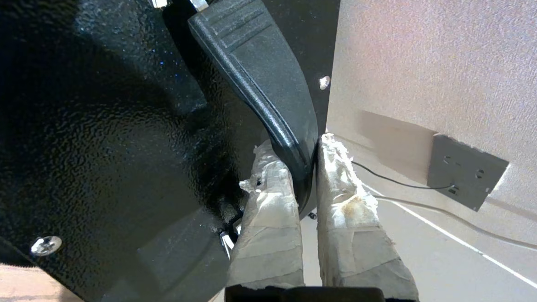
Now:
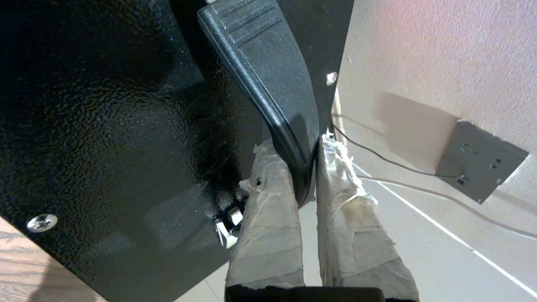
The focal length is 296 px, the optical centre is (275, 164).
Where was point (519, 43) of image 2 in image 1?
[470, 62]
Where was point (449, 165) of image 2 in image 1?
[437, 177]
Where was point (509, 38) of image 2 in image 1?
[460, 58]
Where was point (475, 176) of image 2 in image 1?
[464, 186]
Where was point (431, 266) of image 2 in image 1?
[440, 275]
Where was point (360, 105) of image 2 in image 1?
[342, 123]
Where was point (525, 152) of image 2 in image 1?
[505, 162]
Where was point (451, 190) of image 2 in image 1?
[445, 201]
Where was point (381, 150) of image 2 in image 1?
[372, 163]
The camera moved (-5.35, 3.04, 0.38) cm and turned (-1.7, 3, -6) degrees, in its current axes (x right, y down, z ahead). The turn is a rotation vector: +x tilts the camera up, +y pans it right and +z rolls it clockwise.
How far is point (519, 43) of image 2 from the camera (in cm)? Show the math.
In image 1: (470, 62)
Lens distortion: too large to triangulate
Estimated depth ≈ 27.5 cm
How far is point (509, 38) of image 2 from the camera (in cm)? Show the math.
In image 1: (460, 58)
Lens distortion: small
Without the rotation = (460, 58) rotated by (1.7, -3, 6) degrees = (451, 70)
Shift in x = 451 - 509 = -58 px
Pixels from centre = 451 - 275 = 176 px
Depth = (focal length · move right - pixels from centre · move ahead) / shift = (296 · (-5.35) - 176 · 0.38) / (-58) = (-1583.6 - 66.88) / (-58) = -1650.48 / (-58) = 28.5 cm
